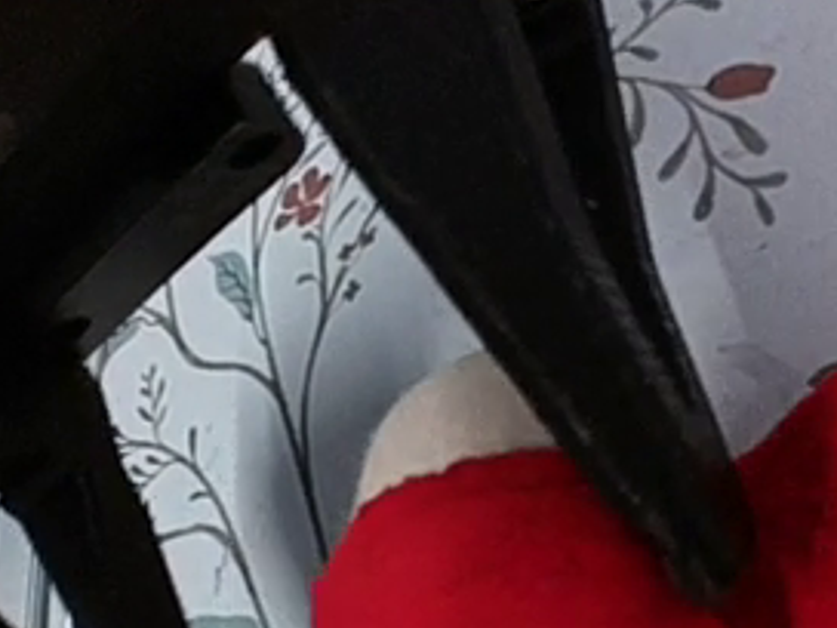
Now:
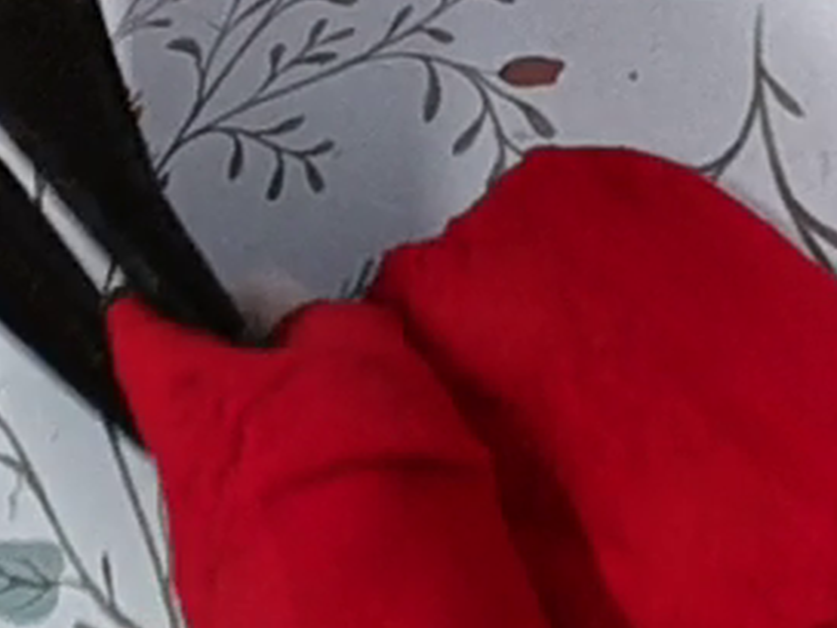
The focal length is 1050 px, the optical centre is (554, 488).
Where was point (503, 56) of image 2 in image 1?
[710, 69]
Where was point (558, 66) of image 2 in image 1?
[768, 72]
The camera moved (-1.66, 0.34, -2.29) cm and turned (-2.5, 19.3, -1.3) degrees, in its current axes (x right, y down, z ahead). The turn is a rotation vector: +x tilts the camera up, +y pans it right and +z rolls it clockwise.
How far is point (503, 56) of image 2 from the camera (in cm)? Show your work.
Same point in image 1: (710, 69)
Lens distortion: too large to triangulate
Depth ≈ 17.3 cm
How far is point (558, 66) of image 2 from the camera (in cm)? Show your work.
Same point in image 1: (768, 72)
Lens distortion: too large to triangulate
Depth ≈ 16.9 cm
